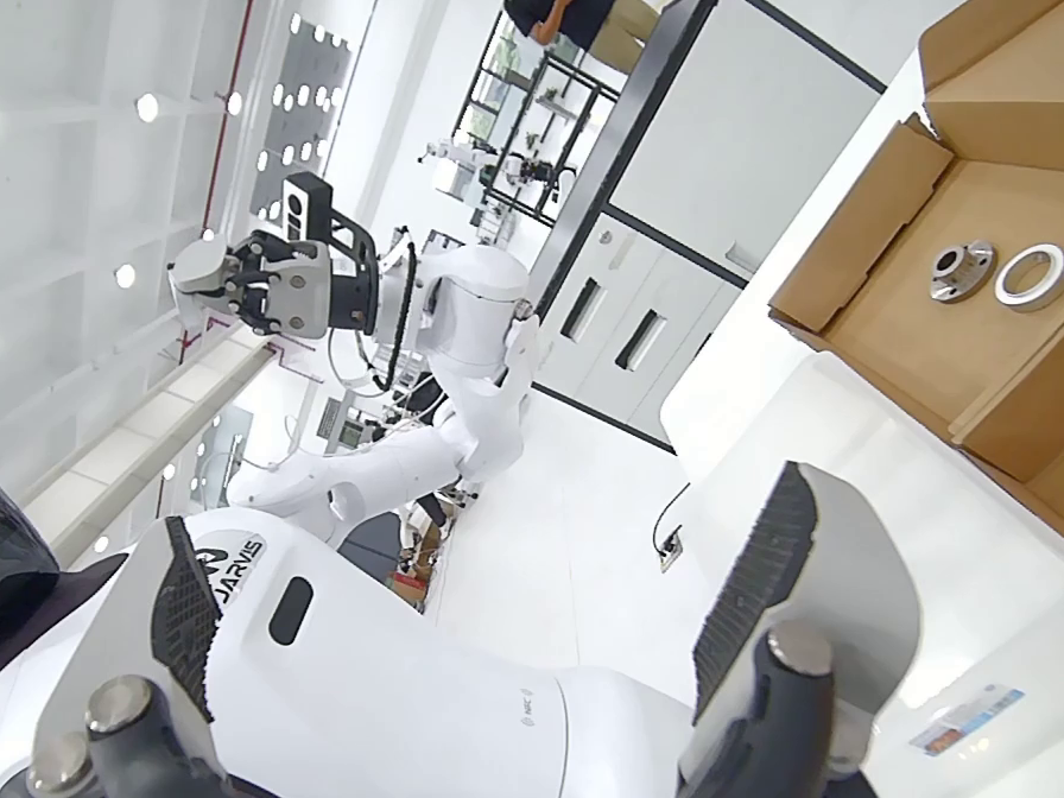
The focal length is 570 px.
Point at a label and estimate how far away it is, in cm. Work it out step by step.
Pixel: (963, 719)
Opposite edges: (919, 747), (1008, 687)
Size in pixels = sqrt((1008 - 919)^2 + (747 - 687)^2) = 107 px
Actual size: about 6.7 cm
Distance from the camera = focal length * actual size / size in pixels = 570 * 6.7 / 107 = 35.7 cm
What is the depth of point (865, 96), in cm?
86.1
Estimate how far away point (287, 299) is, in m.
0.455
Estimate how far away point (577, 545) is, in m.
3.147
